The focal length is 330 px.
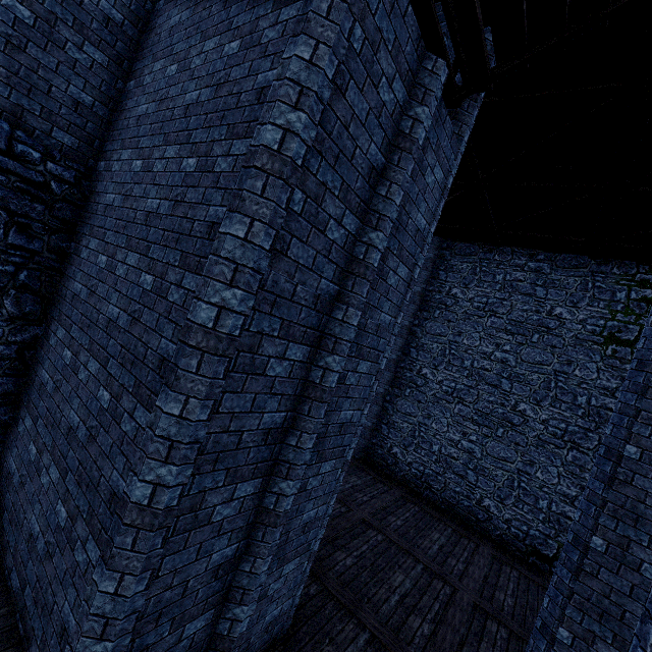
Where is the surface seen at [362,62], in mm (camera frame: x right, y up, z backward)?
(326, 2375, -2939)

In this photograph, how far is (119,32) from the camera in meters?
5.63

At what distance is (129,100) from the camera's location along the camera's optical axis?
5.56 metres

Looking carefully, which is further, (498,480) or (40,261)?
(498,480)

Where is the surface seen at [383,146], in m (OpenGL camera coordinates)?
(0.62, 1.95, -3.53)

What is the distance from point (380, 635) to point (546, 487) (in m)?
7.61

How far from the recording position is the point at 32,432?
4980mm

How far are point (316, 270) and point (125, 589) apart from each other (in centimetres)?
312

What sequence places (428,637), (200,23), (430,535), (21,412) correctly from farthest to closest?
(430,535) → (428,637) → (21,412) → (200,23)

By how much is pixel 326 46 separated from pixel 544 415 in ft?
39.3

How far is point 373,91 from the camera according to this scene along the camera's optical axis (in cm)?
316

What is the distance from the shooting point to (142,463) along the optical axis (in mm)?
2609

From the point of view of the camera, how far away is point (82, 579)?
342 cm

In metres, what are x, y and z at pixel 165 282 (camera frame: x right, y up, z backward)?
(-1.82, 0.49, -3.69)

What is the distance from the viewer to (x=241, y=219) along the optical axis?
102 inches

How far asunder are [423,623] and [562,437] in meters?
7.27

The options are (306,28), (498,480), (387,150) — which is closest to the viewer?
(306,28)

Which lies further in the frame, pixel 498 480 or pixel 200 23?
pixel 498 480

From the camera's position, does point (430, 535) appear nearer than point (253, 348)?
No

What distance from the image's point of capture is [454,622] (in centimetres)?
652

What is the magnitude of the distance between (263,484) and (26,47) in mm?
7137

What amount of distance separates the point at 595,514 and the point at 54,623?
289 inches

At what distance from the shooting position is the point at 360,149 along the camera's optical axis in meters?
3.25
